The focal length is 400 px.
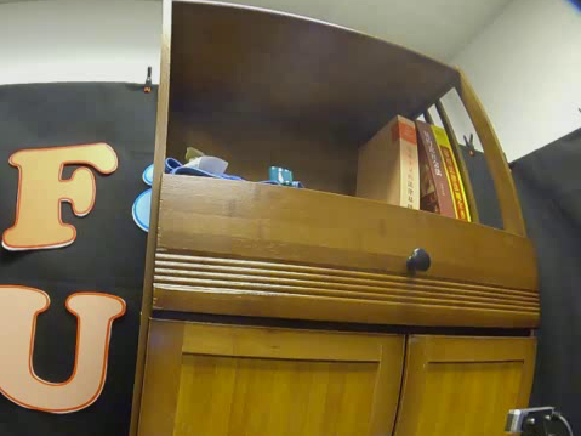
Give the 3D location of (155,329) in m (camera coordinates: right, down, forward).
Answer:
(-0.111, 0.107, 0.300)

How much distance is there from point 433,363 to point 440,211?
0.939 ft

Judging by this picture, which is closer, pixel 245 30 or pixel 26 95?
pixel 245 30

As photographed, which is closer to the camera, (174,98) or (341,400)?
(341,400)

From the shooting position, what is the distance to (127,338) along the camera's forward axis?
73.1cm

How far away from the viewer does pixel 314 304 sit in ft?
1.181

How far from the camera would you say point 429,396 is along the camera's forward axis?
380 mm

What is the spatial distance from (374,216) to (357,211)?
2.1cm

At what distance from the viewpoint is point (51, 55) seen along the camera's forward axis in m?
1.026

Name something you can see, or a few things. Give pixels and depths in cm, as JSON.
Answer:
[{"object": "shoe cabinet", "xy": [309, 276], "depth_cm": 36.8}]

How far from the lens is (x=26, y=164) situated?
79.5 cm

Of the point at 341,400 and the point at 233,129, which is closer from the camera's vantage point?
the point at 341,400

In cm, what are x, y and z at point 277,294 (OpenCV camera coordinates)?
(-1.1, 7.8, 35.1)

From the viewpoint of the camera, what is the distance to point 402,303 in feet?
1.298

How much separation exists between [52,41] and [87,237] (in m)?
0.873

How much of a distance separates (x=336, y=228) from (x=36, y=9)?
149.5 cm

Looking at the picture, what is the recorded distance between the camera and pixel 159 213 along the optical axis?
1.126 feet

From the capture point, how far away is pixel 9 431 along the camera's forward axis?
57.3cm
